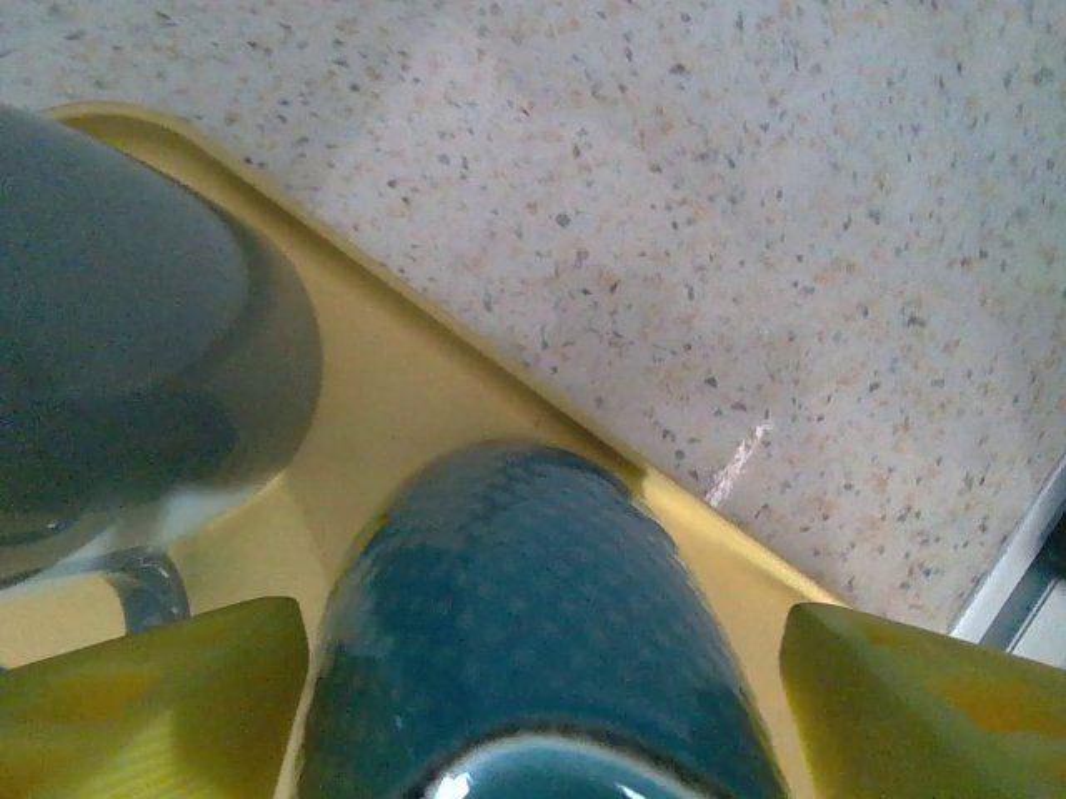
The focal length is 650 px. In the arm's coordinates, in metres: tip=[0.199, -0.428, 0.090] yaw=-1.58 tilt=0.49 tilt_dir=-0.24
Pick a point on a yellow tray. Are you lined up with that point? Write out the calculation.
Yellow tray: at (417, 390)
Spot straight below the gripper: (541, 636)
Offset right in the picture ~ -0.023 m
Offset up in the picture ~ 0.037 m
Picture right, in the arm's axes = (cos(yaw), sin(yaw)) = (cos(-1.58), sin(-1.58)) = (-0.009, -1.000)
Picture up, in the arm's axes = (-sin(yaw), cos(yaw)) = (1.000, -0.009)
Move = offset right * picture right + offset up * picture up = -0.023 * (-0.009, -1.000) + 0.037 * (1.000, -0.009) = (0.037, 0.023) m
New position = tip + move = (0.199, -0.428) + (0.037, 0.023) = (0.236, -0.405) m
Length of the move = sqrt(0.037**2 + 0.023**2) = 0.044 m
Lined up (within 0.02 m)? 0.044 >= 0.02, so no
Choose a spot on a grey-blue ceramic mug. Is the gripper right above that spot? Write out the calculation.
Grey-blue ceramic mug: at (523, 645)
Spot straight below the gripper: (541, 636)
Offset right in the picture ~ -0.005 m
Offset up in the picture ~ 0.008 m
Picture right, in the arm's axes = (cos(yaw), sin(yaw)) = (cos(-1.58), sin(-1.58)) = (-0.009, -1.000)
Picture up, in the arm's axes = (-sin(yaw), cos(yaw)) = (1.000, -0.009)
Move = offset right * picture right + offset up * picture up = -0.005 * (-0.009, -1.000) + 0.008 * (1.000, -0.009) = (0.008, 0.005) m
New position = tip + move = (0.199, -0.428) + (0.008, 0.005) = (0.207, -0.423) m
Length of the move = sqrt(0.008**2 + 0.005**2) = 0.009 m
Lined up (within 0.02 m)? 0.009 < 0.02, so yes
